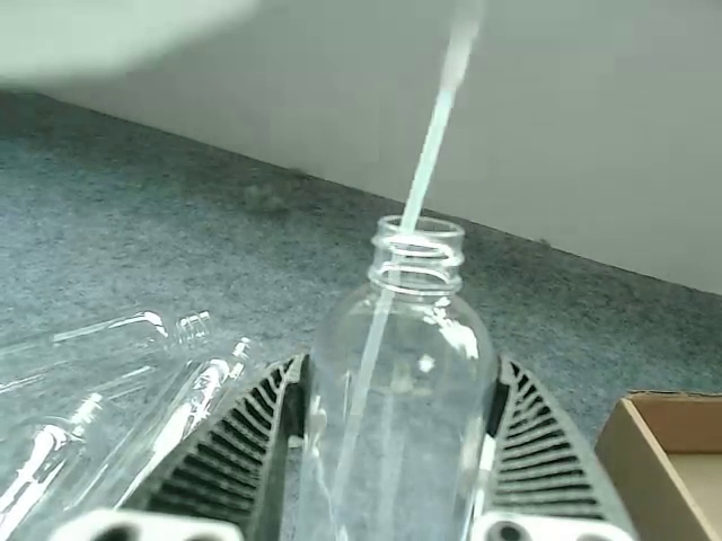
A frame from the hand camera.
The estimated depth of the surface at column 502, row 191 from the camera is 450 millimeters.
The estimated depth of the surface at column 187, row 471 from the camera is 85 millimeters.
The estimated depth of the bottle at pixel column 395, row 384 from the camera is 109 millimeters.
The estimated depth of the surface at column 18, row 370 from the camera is 262 millimeters.
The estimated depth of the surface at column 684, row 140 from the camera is 379 millimeters.
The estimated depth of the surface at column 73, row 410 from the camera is 247 millimeters.
